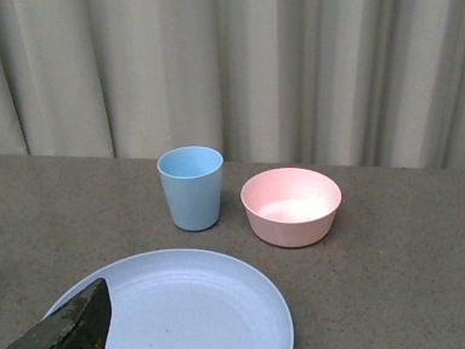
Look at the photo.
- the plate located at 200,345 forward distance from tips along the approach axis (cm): 22.5
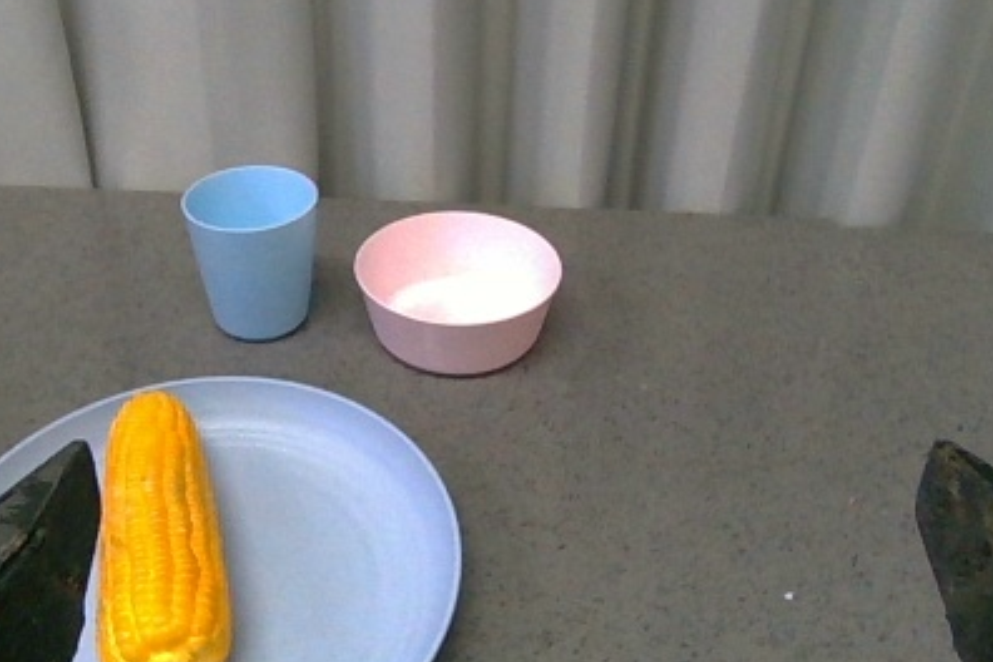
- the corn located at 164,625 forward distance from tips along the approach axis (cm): 16.6
